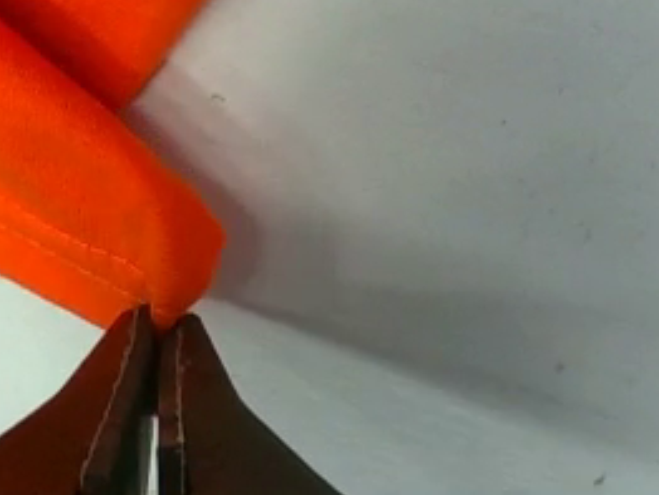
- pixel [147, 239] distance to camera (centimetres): 14.4
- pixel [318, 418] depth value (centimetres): 16.5
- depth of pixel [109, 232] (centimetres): 14.8
